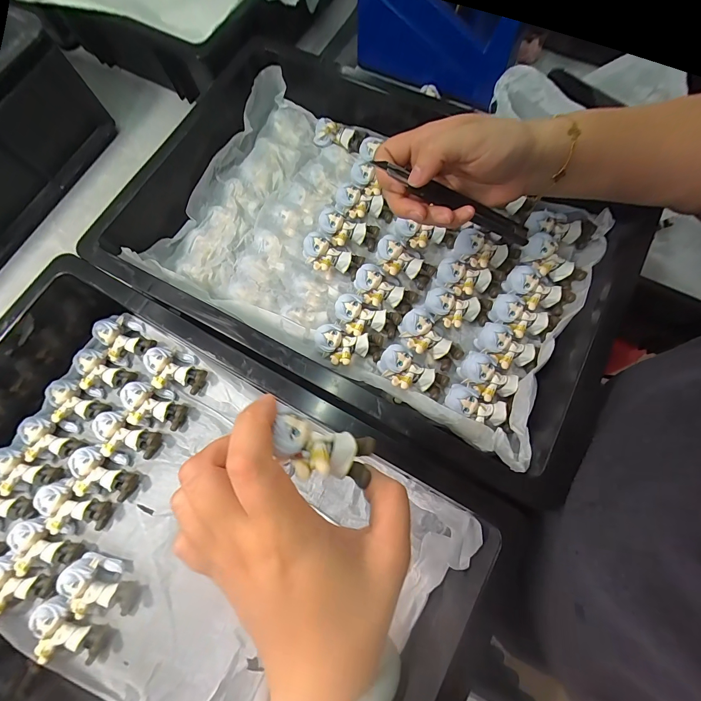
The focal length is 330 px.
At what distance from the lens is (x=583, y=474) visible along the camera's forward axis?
230 mm

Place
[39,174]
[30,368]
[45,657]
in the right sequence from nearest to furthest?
1. [45,657]
2. [30,368]
3. [39,174]

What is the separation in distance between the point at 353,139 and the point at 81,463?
43.1cm

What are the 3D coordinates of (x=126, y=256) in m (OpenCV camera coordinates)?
(-0.211, -0.088, 0.314)

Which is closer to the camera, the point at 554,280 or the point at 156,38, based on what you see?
the point at 554,280

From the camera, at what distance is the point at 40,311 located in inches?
14.02

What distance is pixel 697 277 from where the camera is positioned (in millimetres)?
549

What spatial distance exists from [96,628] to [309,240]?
393mm

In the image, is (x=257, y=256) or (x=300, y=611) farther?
(x=257, y=256)

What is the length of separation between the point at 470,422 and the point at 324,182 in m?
0.303

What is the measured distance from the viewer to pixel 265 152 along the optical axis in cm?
38.4

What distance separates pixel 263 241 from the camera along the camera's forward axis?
0.363 meters

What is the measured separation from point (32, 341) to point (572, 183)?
52.1 cm

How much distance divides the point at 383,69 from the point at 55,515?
0.589m

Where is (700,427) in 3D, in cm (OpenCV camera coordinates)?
(20.3, 4.5, 19.4)

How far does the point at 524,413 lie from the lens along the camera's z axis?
0.276 metres

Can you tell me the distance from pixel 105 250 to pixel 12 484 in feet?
0.761

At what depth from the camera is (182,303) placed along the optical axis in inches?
11.03

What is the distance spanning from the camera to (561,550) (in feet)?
0.693

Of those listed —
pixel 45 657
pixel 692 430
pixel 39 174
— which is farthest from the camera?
pixel 39 174

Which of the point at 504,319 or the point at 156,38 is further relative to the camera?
the point at 156,38

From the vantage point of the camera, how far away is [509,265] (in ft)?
1.115

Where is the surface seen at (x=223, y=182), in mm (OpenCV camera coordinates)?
(-145, -192, 380)
